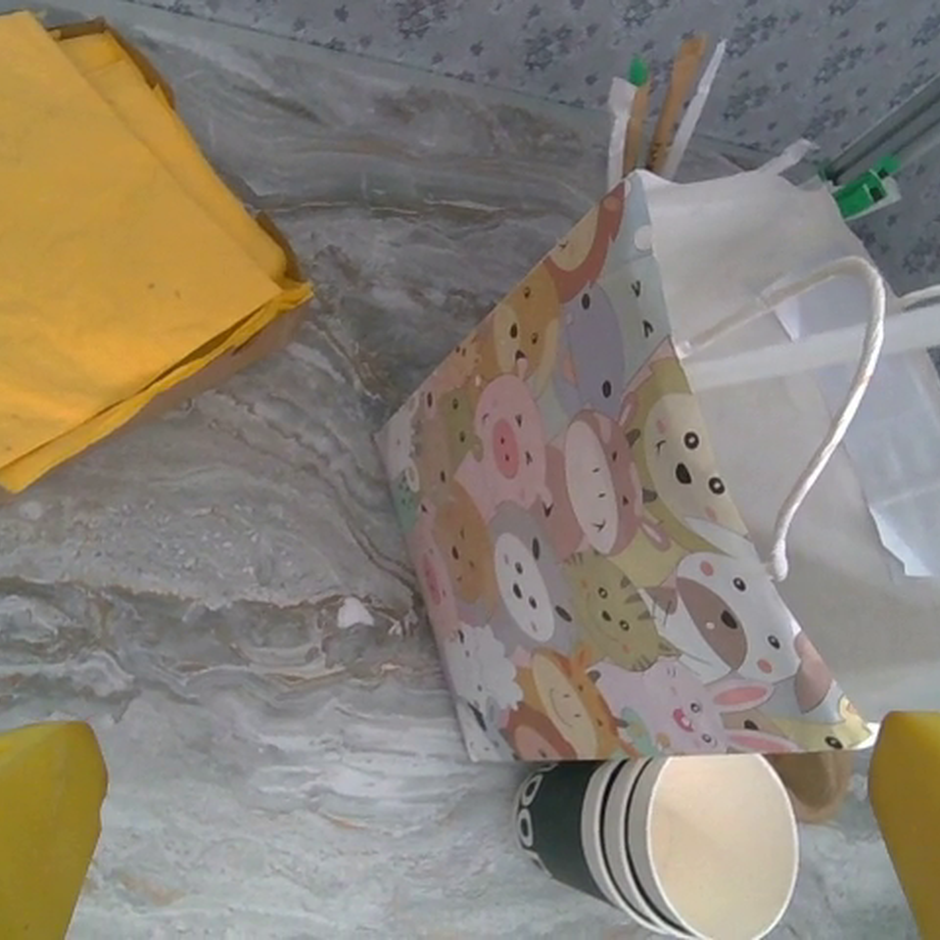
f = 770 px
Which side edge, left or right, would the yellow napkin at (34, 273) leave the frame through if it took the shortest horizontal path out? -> left
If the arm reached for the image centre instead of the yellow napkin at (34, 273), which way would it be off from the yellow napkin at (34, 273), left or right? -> right
